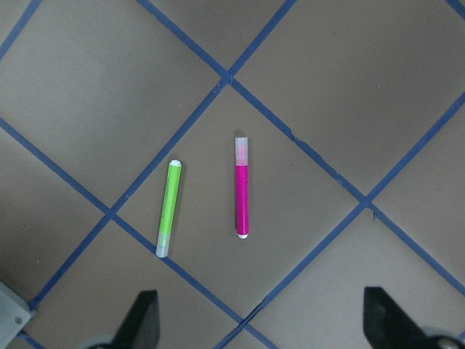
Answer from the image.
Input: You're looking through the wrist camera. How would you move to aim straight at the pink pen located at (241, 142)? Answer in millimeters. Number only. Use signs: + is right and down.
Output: (-5, -72)
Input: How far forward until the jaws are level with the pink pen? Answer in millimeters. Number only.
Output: 267
